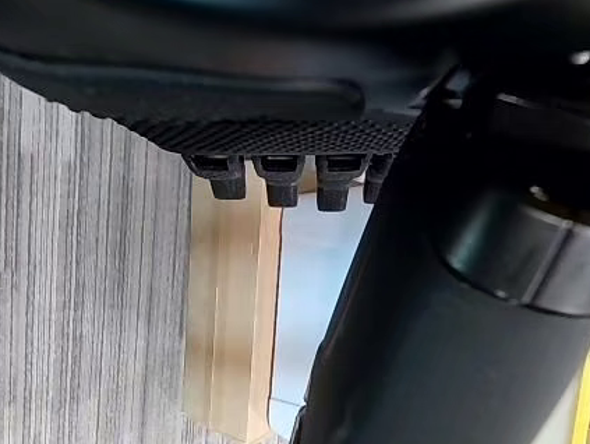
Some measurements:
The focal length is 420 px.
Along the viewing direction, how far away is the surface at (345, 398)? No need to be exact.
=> about 7 cm
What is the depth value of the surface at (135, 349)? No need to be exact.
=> about 82 cm
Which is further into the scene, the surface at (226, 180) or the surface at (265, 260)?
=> the surface at (265, 260)
